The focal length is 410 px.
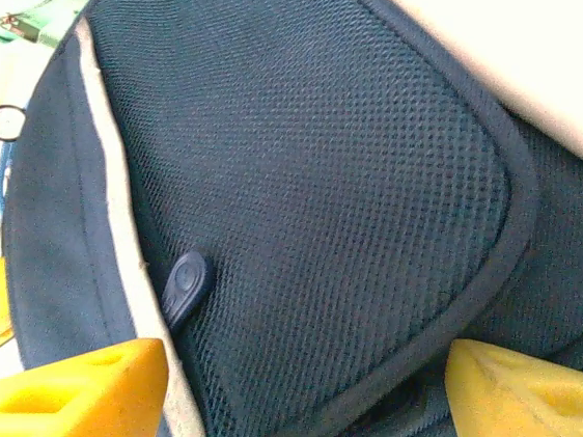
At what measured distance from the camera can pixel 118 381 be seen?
0.242 ft

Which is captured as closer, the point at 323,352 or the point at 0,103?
the point at 323,352

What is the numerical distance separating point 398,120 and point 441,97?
0.035 feet

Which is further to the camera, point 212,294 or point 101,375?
point 212,294

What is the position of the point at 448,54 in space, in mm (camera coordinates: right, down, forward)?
(37, -38, 93)

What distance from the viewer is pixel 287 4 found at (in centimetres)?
12.7

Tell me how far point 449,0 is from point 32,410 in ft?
0.41

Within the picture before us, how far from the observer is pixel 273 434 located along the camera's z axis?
0.09m

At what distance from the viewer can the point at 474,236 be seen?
3.18 inches

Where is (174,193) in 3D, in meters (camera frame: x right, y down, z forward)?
(-0.039, -0.008, 0.138)

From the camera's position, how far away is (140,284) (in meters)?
0.12

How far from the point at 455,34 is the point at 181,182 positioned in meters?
0.09

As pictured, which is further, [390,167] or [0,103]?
[0,103]

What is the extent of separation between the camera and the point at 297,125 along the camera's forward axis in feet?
0.37

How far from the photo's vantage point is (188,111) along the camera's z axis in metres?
0.15

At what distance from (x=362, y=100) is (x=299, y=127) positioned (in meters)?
0.02

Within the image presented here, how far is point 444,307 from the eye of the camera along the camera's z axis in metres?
0.08
